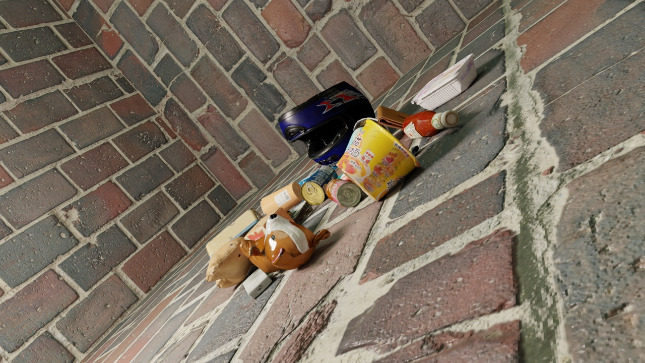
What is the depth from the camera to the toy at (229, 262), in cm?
111.1
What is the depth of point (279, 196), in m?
1.346
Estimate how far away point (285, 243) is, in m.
0.868
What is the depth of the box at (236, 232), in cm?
122.6
